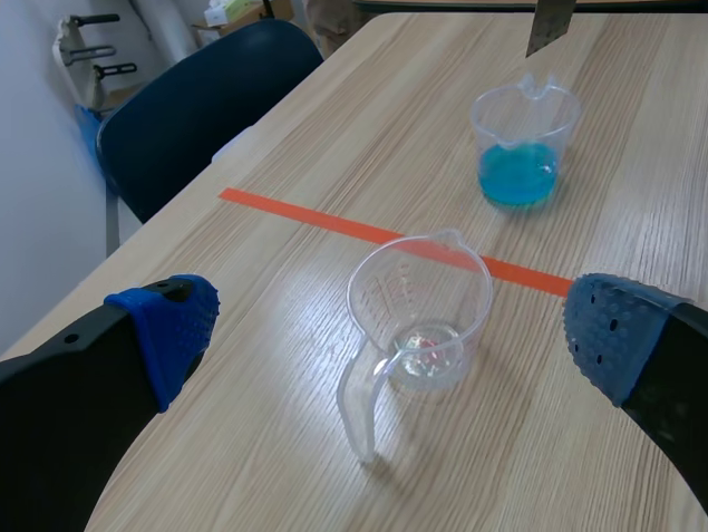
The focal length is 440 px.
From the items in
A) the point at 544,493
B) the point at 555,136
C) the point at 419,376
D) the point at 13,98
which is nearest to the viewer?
the point at 544,493

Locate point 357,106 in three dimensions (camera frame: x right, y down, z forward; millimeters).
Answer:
(5, -225, 622)

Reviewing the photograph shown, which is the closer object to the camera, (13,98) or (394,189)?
(394,189)

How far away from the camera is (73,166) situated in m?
1.658

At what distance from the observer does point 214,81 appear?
69.4cm

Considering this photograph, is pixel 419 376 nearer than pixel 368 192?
Yes

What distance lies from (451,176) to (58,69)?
6.939ft

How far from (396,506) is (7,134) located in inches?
59.90

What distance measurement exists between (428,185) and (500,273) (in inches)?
5.65

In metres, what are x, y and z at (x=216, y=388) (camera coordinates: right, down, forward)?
(-0.115, 0.103, 0.365)

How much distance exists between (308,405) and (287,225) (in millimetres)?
214

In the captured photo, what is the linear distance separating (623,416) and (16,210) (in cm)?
139.6

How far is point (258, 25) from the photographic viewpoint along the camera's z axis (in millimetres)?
731

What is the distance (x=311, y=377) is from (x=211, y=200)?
29.4 centimetres

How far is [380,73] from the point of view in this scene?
2.220 feet

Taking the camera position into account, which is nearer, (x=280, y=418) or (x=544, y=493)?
(x=544, y=493)

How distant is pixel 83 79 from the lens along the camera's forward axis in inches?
81.34

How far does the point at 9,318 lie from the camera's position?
940 mm

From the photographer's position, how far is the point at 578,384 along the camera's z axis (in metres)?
0.306

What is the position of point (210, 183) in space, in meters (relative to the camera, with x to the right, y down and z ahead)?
(-0.186, -0.107, 0.570)

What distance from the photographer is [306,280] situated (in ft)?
1.396

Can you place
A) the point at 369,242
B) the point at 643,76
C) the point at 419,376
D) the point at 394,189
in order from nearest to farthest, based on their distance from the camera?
the point at 419,376 < the point at 369,242 < the point at 394,189 < the point at 643,76

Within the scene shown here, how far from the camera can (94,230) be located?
1.597 meters
